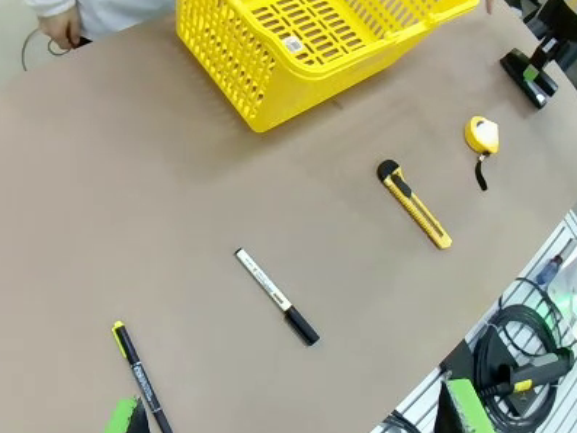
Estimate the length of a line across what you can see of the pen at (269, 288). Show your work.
True size ~ 13.7 cm
Edges: (237, 250), (315, 342)
Size in pixels = sqrt((315 - 237)**2 + (342 - 250)**2) = 121 px
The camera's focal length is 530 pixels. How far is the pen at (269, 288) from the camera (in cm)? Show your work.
Distance = focal length * true size / size in pixels = 530 * 13.7 / 121 = 60.0 cm
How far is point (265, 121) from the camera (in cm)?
61.0
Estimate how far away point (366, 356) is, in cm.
60.7
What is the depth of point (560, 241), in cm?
97.5
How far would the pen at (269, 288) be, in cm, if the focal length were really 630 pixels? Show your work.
Distance = focal length * true size / size in pixels = 630 * 13.7 / 121 = 71.3 cm
